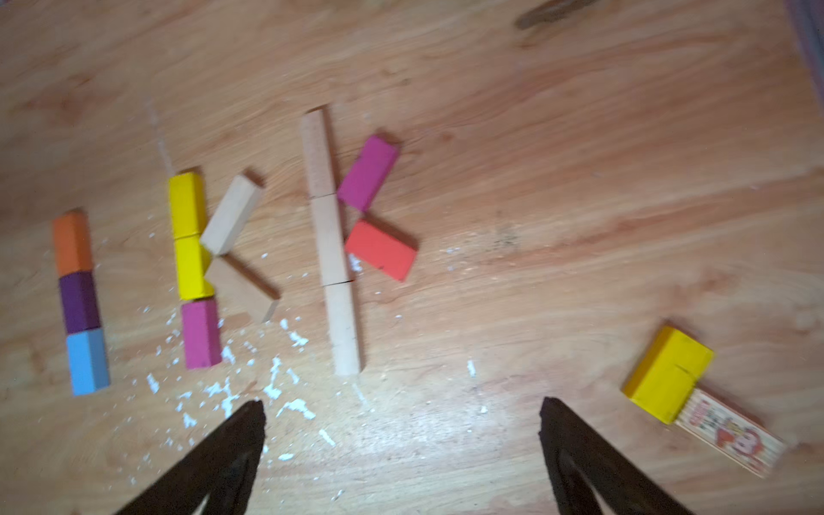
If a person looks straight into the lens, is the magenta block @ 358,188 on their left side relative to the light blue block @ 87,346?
yes
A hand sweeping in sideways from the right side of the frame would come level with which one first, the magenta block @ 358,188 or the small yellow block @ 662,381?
the small yellow block
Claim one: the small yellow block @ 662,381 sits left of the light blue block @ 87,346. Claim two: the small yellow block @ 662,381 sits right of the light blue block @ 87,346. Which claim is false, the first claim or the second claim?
the first claim
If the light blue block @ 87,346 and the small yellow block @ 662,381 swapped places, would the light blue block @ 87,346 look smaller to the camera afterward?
no
